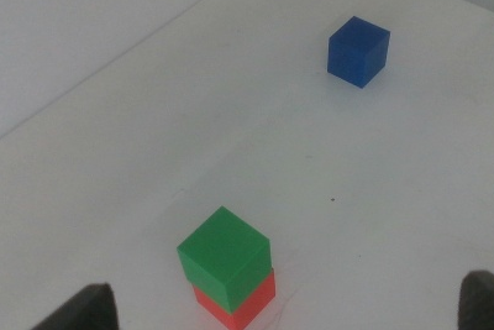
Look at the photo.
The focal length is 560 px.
the blue cube real width (millimeters) = 73
the blue cube range from camera (millimeters) = 632
